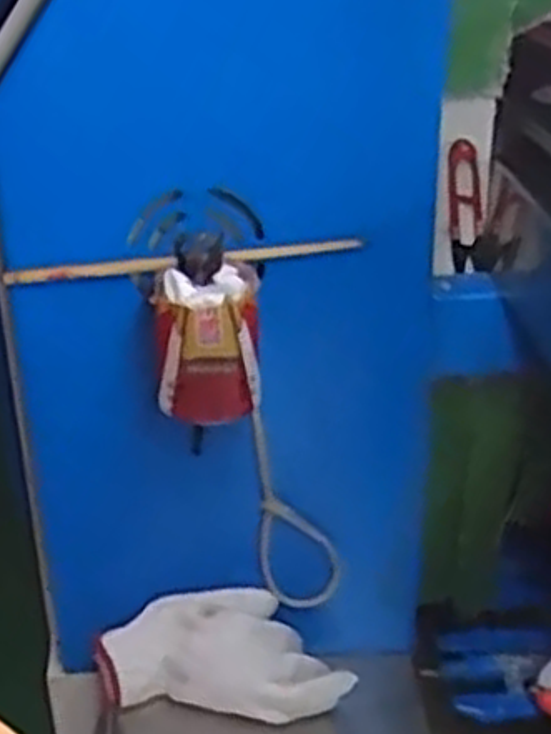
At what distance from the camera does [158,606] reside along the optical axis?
2.758ft

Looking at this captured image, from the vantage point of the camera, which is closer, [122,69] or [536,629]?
[122,69]

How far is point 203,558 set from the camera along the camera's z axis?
33.35 inches

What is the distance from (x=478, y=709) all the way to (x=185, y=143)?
49.1 centimetres

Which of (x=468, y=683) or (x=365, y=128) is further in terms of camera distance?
(x=468, y=683)

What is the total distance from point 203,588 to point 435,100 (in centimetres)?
38.3

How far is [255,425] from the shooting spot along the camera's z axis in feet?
2.540

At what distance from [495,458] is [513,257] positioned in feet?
0.631

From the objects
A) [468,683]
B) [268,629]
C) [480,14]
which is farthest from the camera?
[468,683]

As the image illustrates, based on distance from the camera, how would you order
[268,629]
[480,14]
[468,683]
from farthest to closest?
[468,683]
[268,629]
[480,14]

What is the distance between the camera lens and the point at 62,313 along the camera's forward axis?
0.820m

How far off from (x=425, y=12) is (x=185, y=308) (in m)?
0.234

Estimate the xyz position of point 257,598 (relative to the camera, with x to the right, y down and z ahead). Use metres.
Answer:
(-0.014, 0.175, 0.859)

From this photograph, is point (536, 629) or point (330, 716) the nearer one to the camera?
point (330, 716)

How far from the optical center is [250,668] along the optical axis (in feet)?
2.680

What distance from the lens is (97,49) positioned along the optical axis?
77.1 centimetres

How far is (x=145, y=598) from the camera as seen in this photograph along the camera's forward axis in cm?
86.1

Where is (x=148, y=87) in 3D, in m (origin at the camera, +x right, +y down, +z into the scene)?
(-0.086, -0.188, 0.785)

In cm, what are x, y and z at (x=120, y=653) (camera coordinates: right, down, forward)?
(-11.5, 21.2, 83.5)

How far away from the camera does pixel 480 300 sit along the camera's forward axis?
0.774m

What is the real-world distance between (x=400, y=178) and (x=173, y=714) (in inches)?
16.48

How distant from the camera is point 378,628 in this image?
0.900m

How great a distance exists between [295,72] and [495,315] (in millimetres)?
205
